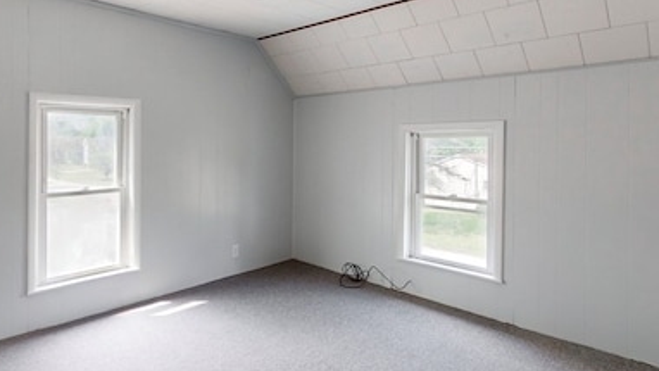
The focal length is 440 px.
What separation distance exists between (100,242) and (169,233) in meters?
0.59

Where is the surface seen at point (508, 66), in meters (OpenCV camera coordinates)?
(1.29, -0.91, 3.51)

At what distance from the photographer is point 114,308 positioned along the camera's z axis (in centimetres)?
335

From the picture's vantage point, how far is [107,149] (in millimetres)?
3314

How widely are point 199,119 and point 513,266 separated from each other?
9.27 feet

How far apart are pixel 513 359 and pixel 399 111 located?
6.90 ft

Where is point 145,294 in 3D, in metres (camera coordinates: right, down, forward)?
(-1.57, 0.91, 3.57)

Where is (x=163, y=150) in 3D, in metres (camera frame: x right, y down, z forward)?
(-1.46, -0.30, 3.60)

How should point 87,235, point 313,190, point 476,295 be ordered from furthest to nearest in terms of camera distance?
1. point 313,190
2. point 476,295
3. point 87,235

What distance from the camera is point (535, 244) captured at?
3604 millimetres

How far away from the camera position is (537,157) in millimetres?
3546

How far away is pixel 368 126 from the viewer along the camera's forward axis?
437 cm

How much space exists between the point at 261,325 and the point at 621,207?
2.56m

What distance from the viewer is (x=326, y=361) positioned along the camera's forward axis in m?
2.92

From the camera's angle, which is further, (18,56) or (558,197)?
(558,197)

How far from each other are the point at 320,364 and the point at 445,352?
871 millimetres

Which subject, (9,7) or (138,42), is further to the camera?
(138,42)

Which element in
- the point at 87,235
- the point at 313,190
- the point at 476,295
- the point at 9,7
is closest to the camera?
the point at 9,7

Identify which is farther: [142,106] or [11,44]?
[142,106]

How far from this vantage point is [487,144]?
3803 millimetres

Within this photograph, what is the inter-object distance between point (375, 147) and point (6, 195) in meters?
3.13

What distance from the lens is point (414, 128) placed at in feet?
13.4

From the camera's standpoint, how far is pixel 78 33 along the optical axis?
2.90 metres
